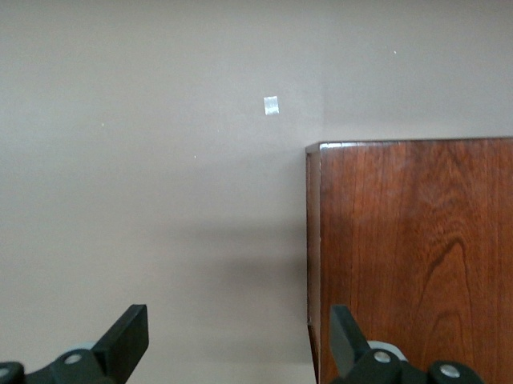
tool tip to the box at (416, 255) = 276 millimeters.
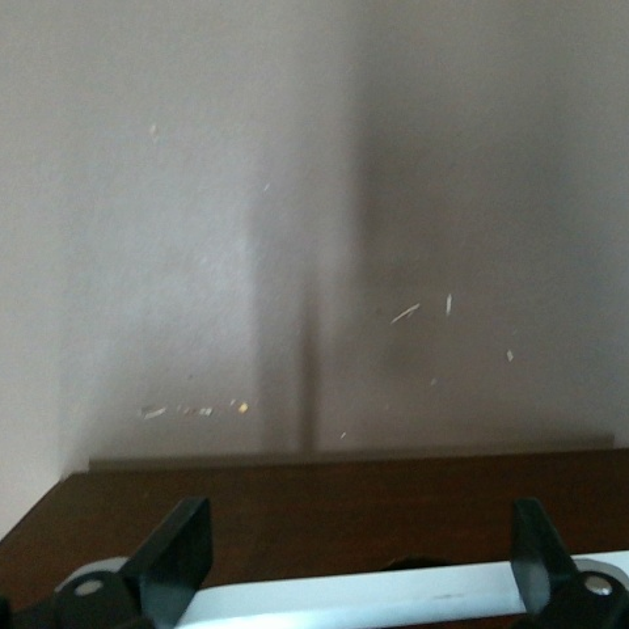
tool tip to the white bar handle at (401, 596) = 35 millimeters.
